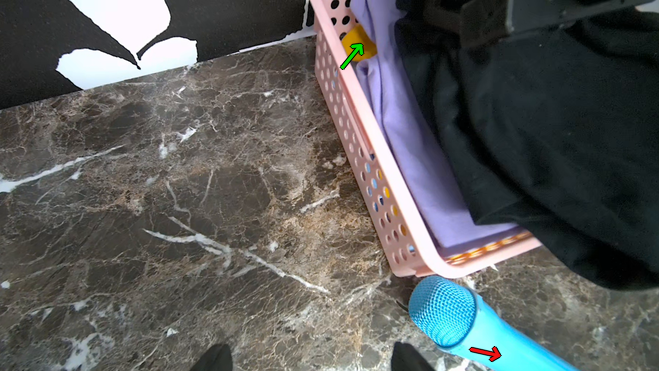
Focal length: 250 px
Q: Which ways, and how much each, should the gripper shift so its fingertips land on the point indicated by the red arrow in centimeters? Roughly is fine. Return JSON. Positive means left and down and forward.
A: {"left_cm": -13, "down_cm": 7, "forward_cm": 5}
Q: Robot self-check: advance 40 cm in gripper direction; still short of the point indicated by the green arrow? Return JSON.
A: {"value": false}
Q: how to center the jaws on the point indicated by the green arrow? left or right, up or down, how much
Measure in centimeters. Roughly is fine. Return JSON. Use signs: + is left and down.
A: {"left_cm": -5, "down_cm": -12}
